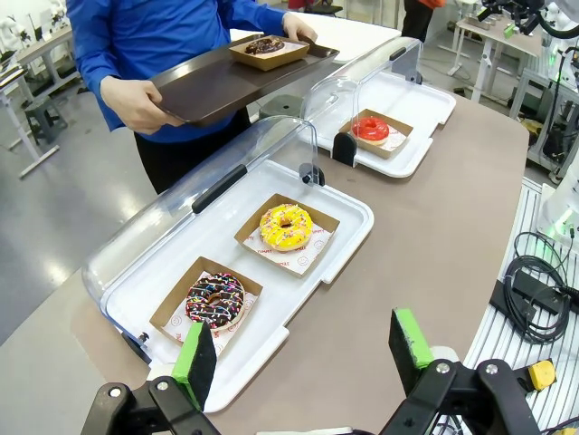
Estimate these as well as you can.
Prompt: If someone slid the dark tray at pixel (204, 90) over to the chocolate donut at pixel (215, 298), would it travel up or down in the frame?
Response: down

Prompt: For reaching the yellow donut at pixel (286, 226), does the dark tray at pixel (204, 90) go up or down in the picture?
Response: down

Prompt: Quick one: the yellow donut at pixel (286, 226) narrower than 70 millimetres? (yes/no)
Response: no

